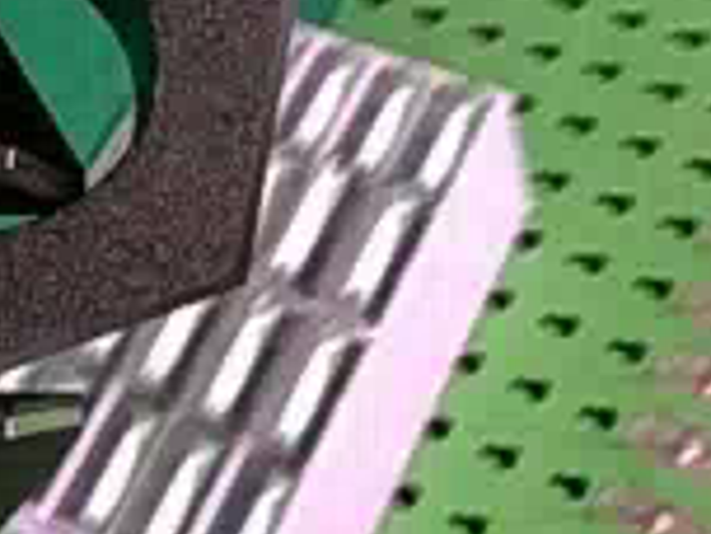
Q: Which has the larger distance to the camera, the surface at [502, 49] or the surface at [273, 405]?
A: The surface at [502, 49], by depth.
Q: how far away is the surface at [376, 105] from the camera in this shot
In inches, please. A rough figure will do.
A: Its depth is about 24 inches.
Q: Can you tell how far the surface at [231, 522] is from the camera in inches? A rough figure will do.
A: Around 21 inches.
Q: How far is the surface at [615, 227] from where the picture was taken in inches? A rough figure will do.
A: Estimated at 28 inches.
